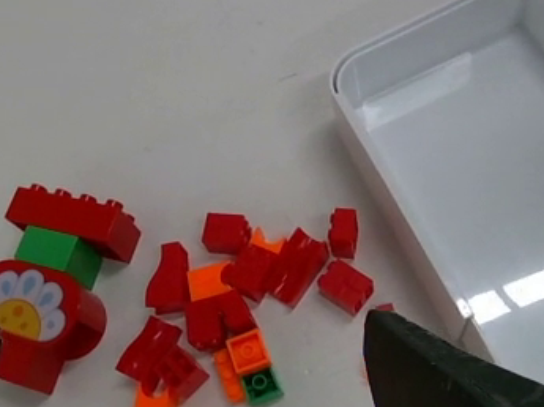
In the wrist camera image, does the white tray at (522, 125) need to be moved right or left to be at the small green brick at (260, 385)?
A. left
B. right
A
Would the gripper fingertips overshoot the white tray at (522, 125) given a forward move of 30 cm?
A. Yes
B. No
A
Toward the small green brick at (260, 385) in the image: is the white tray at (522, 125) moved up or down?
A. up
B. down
B
